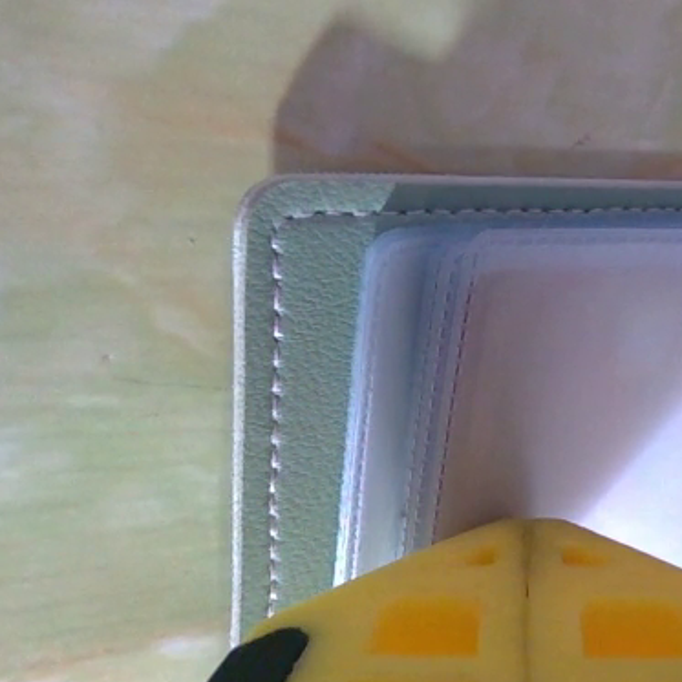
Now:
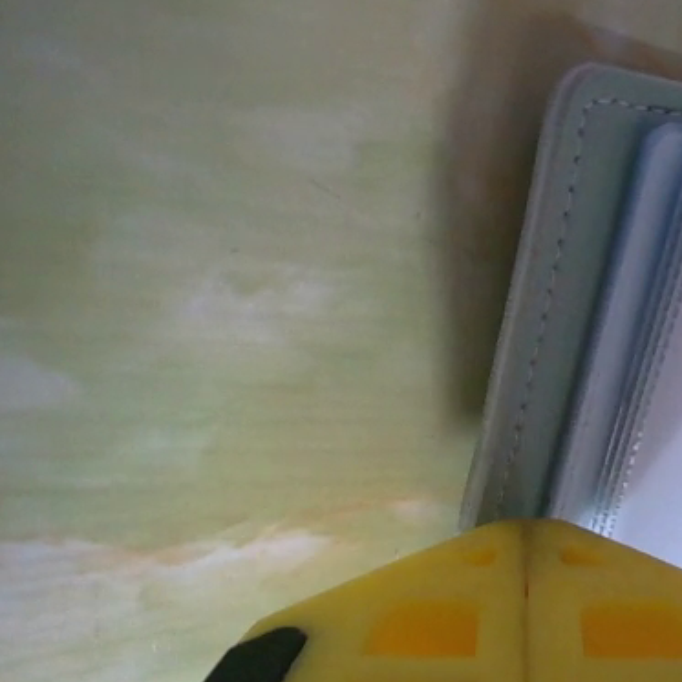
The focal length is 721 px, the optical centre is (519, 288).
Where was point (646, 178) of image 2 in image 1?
[374, 298]
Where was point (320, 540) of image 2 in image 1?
out of view
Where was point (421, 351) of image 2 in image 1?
[147, 492]
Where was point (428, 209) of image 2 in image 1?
[117, 349]
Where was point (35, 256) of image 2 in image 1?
out of view
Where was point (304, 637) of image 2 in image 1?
on the gripper
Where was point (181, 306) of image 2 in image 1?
out of view
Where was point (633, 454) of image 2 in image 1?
hidden
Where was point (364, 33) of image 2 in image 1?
out of view
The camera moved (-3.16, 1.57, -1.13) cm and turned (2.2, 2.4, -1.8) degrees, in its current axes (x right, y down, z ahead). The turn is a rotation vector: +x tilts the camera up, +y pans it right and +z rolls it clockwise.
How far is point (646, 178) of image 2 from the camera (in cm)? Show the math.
Same point in image 1: (374, 298)
Lens distortion: small
With the camera's turn undone = (374, 298) rotated by (-2.2, -2.4, 1.8) degrees = (341, 321)
Disparity in x = 341 − 646 = -305 px
Pixels from centre = 341 − 519 = -178 px
Depth = (focal length × move right − pixels from centre × move ahead) / disparity = (721 × (-3.16) − (-178) × (-1.13)) / (-305) = (-2278.36 − 201.14) / (-305) = -2479.5 / (-305) = 8.1 cm
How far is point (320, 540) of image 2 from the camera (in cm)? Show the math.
Same point in image 1: out of view, so can't triangulate
Depth by eye ≈ 8.7 cm
